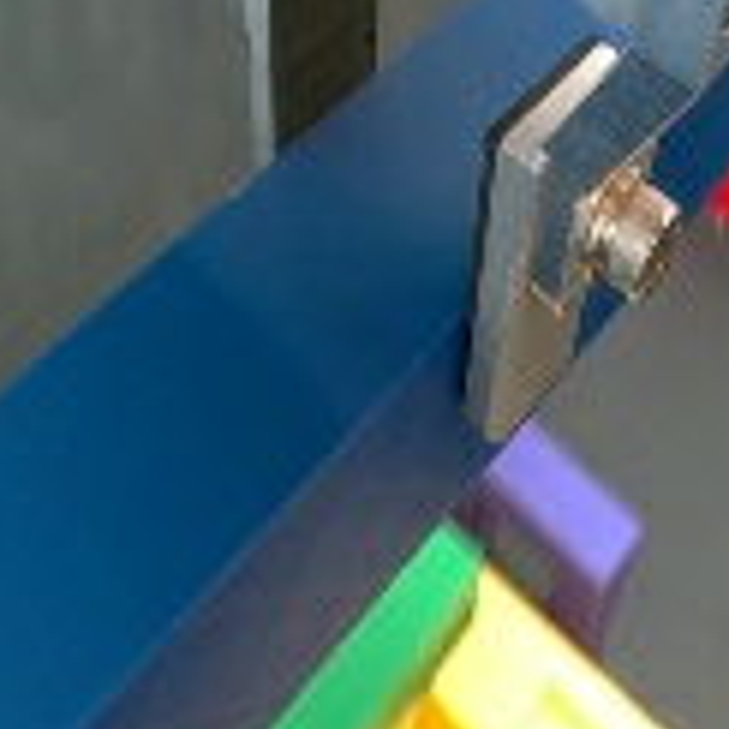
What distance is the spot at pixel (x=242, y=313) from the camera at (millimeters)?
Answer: 142 mm
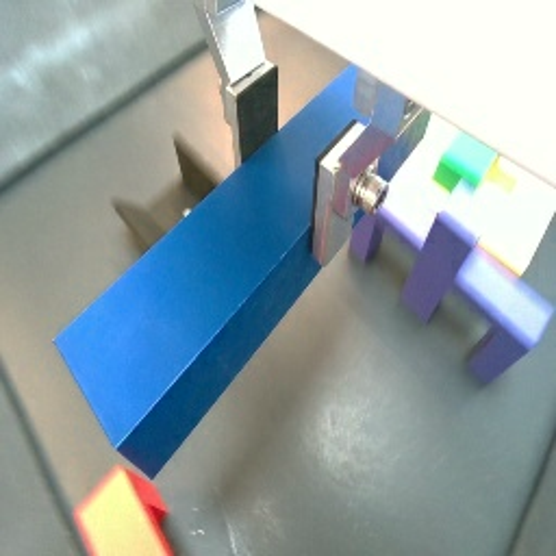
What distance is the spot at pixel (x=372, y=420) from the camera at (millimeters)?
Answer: 284 mm
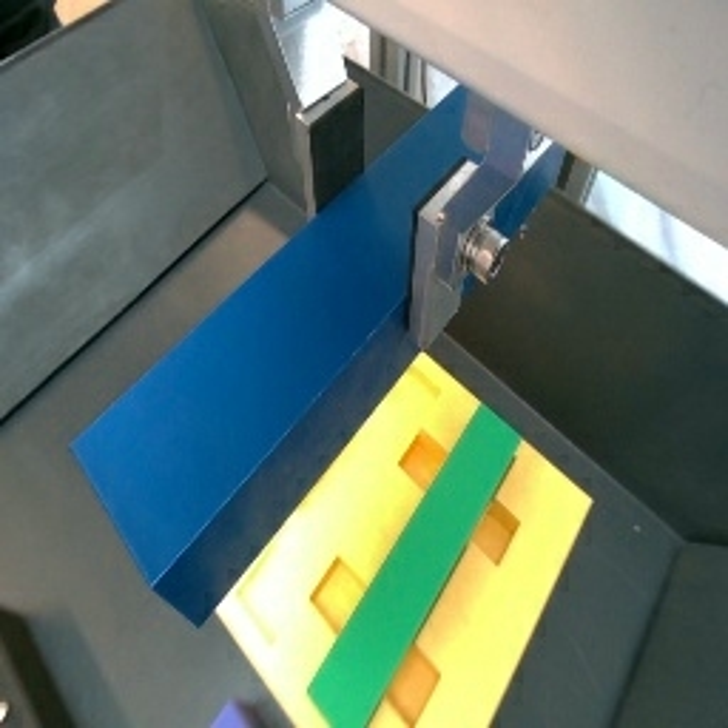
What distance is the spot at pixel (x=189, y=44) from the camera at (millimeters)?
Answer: 523 mm
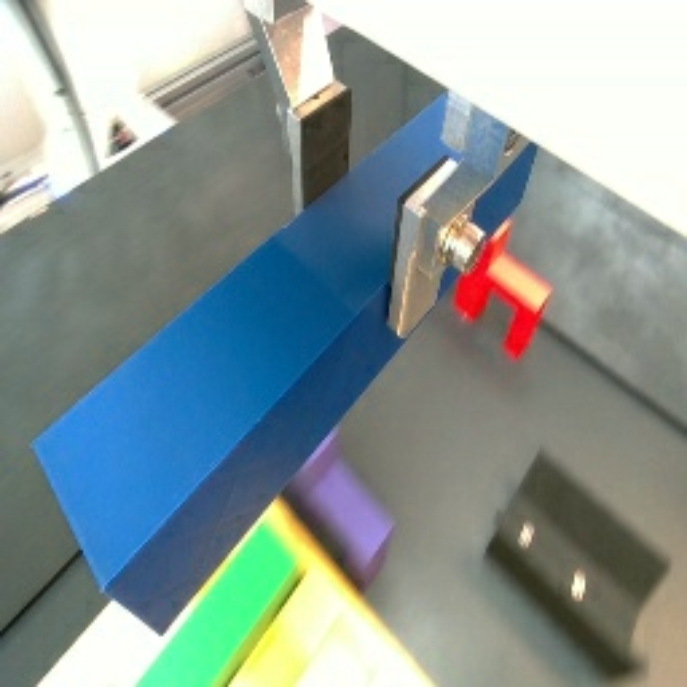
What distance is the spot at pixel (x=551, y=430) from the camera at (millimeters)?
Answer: 450 mm
